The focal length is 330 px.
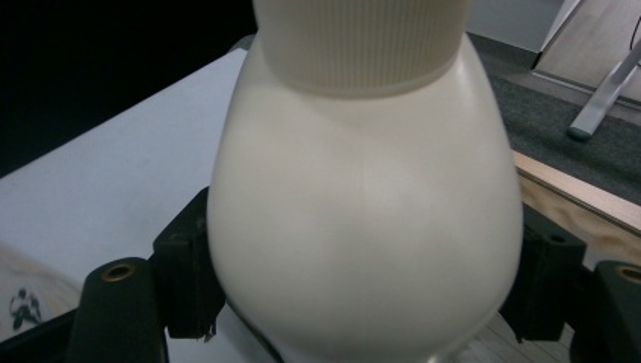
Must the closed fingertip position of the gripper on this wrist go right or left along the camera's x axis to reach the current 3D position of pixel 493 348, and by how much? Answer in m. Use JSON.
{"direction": "right", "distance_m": 0.093}

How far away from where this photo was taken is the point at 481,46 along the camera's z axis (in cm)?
146.4

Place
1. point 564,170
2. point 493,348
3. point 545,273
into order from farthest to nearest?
point 564,170, point 493,348, point 545,273

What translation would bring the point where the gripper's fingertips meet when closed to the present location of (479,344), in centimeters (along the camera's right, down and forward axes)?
(8.6, 9.1, 8.2)

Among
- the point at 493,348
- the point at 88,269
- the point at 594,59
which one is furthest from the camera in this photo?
the point at 594,59

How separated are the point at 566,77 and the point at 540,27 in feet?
0.75

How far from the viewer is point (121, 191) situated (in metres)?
0.29

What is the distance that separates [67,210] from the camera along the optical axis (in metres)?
0.28

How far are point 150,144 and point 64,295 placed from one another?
0.625ft

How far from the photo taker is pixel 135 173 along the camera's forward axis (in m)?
0.30

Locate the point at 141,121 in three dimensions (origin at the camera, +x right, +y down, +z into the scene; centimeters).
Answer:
(-18.8, -6.2, 34.5)

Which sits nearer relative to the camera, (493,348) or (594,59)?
(493,348)

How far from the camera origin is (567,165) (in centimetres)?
106.0

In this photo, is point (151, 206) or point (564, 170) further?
point (564, 170)

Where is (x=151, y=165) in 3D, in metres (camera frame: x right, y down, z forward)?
(-0.156, -0.014, 0.305)

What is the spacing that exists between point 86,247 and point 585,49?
74.16 inches

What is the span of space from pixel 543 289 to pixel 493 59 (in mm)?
1633

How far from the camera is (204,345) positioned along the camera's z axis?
8.10 inches

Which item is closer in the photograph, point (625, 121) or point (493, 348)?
point (493, 348)

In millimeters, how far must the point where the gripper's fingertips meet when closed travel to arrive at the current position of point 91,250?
239

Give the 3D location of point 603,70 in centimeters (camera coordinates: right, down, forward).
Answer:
(115.3, -44.9, 132.5)

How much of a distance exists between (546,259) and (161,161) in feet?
1.02

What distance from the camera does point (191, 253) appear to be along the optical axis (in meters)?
0.07

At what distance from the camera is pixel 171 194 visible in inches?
11.12

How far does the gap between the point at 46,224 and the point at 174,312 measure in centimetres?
28.0

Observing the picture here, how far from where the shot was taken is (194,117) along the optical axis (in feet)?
1.12

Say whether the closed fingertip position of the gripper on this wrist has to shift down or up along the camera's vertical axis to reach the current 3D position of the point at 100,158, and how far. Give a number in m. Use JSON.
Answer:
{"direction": "up", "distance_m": 0.029}
